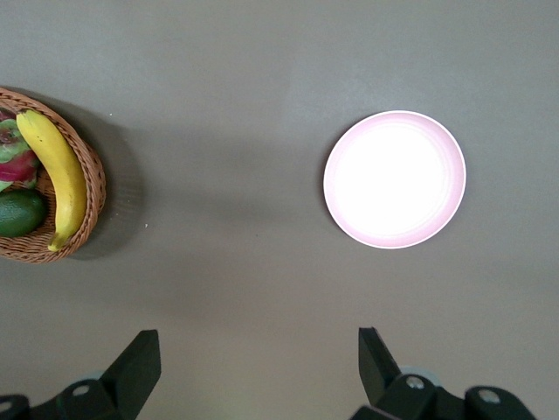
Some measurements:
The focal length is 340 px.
- Any idea how wide the pale pink round plastic plate at pixel (395, 174) is?
[A] 0.196 m
[B] 0.129 m
- [A] 0.196 m
- What's the camera depth reading for the pale pink round plastic plate at pixel (395, 174)?
[A] 0.942 m
[B] 0.487 m
[C] 1.823 m
- [B] 0.487 m
- Please report the distance between the lens and the banana at pixel (41, 135).
[A] 0.426 m
[B] 0.599 m
- [A] 0.426 m
